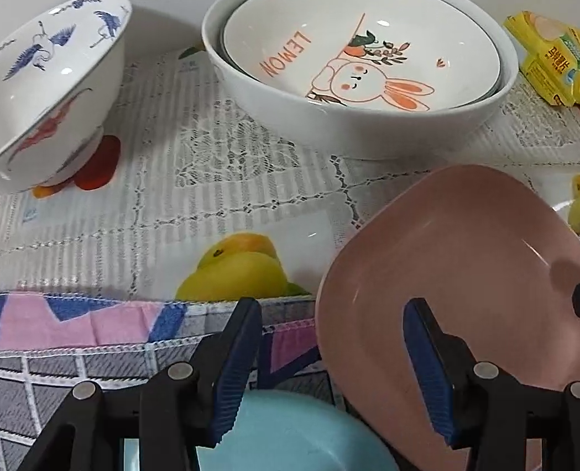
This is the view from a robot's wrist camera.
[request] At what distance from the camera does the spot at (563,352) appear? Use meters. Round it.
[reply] 0.12 m.
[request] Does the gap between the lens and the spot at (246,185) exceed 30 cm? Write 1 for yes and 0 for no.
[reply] 0
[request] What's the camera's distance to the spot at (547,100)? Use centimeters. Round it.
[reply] 22 cm.
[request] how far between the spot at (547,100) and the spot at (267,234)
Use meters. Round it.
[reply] 0.27 m.
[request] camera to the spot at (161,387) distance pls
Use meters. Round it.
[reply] 0.07 m.
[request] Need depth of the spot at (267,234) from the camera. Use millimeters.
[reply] 175 mm.
